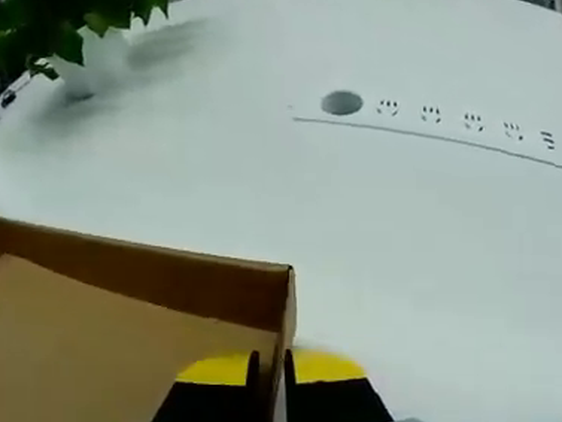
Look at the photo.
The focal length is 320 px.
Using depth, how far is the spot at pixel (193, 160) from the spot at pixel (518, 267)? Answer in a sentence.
Taking depth into account, the spot at pixel (193, 160) and the spot at pixel (518, 267) are 282 mm apart.
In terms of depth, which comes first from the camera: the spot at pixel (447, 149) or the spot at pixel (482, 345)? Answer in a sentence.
The nearer to the camera, of the spot at pixel (447, 149) and the spot at pixel (482, 345), is the spot at pixel (482, 345).
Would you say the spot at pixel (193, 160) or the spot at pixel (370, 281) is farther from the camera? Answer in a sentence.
Depth comparison of the spot at pixel (193, 160) and the spot at pixel (370, 281): the farther is the spot at pixel (193, 160).
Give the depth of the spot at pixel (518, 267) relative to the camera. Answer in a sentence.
Seen from the camera, the spot at pixel (518, 267) lies at a depth of 162 mm.
